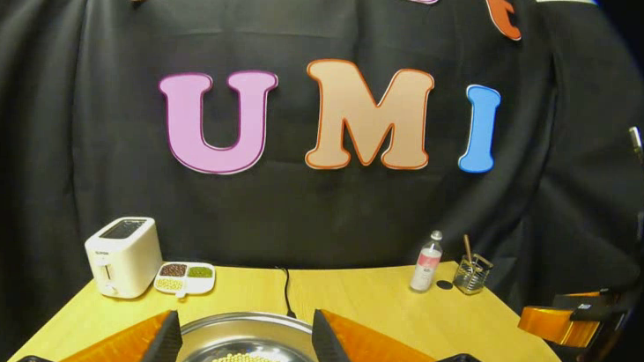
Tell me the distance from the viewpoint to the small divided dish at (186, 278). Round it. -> It's 61 centimetres away.
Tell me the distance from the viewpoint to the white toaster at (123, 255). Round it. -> It's 45 centimetres away.
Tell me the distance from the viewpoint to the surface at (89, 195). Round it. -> It's 61 centimetres away.
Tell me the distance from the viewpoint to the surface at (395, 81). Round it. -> It's 73 centimetres away.
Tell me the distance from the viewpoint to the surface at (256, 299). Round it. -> It's 60 centimetres away.
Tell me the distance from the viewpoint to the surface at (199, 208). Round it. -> It's 69 centimetres away.
